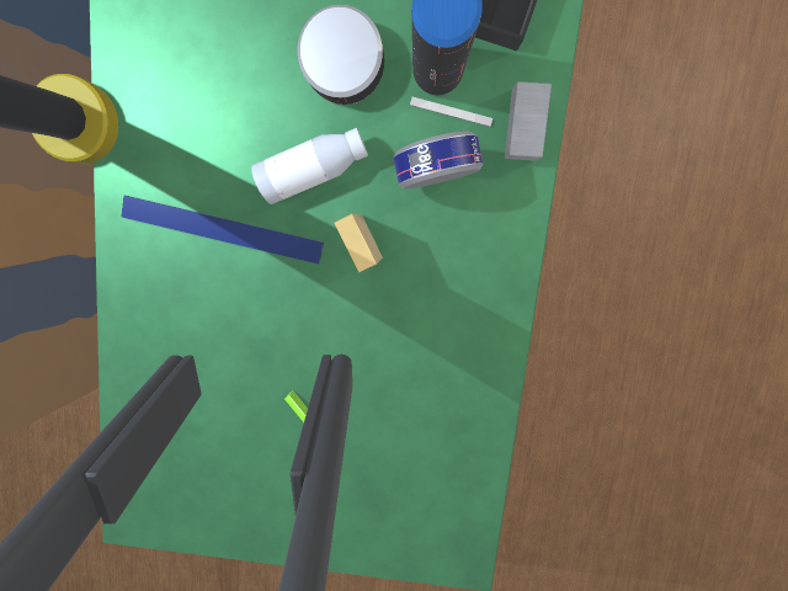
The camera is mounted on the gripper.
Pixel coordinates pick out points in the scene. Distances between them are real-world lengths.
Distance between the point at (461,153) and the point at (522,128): 91 millimeters
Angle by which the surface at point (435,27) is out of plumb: 89°
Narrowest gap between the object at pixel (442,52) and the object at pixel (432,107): 7 millimeters
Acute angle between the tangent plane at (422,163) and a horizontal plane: 23°
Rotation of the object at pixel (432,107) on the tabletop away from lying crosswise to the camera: 15°
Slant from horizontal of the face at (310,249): 0°
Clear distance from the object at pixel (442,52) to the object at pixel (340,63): 30 millimeters
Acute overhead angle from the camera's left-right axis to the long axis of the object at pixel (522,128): 86°
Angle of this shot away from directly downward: 10°
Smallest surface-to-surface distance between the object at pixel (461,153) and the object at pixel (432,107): 29 millimeters
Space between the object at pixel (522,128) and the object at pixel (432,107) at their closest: 17 millimeters
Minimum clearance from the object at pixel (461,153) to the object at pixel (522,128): 33 millimeters
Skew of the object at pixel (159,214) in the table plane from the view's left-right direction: 13°
